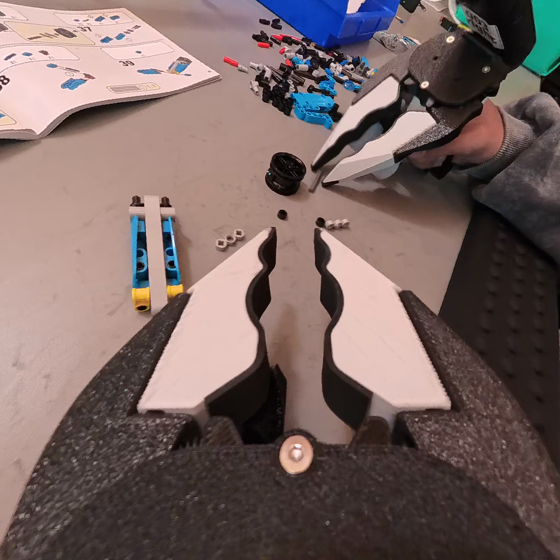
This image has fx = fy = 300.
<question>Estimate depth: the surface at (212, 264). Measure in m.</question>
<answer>0.196m.</answer>
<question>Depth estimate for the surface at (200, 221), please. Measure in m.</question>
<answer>0.210m.</answer>
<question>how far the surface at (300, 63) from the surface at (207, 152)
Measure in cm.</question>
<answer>23.1cm.</answer>
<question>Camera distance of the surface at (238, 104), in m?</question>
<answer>0.293m.</answer>
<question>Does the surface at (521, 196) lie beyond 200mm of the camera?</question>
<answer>Yes.</answer>
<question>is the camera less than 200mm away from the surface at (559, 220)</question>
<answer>No.</answer>
